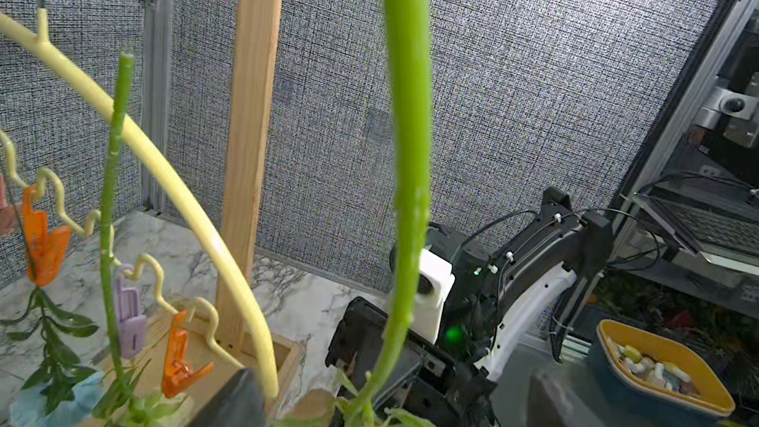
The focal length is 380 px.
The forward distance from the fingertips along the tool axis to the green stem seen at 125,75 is 13.3 cm.
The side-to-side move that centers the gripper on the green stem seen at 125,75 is 13.6 cm to the left.
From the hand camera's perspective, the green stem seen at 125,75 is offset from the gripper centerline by 4.1 cm up.
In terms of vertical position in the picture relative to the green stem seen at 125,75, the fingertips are further down.
